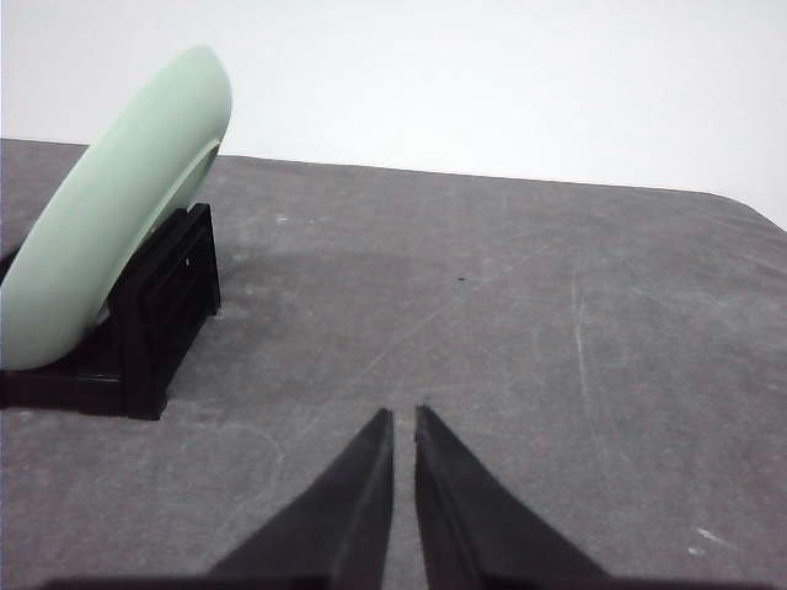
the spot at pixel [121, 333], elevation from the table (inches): 2.1
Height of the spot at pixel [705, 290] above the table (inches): 0.0
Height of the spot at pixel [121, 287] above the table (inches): 3.2
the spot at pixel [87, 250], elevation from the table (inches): 4.4
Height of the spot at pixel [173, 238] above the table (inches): 3.1
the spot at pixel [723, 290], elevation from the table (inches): 0.0
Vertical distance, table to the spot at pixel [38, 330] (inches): 3.0
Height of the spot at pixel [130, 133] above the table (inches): 6.0
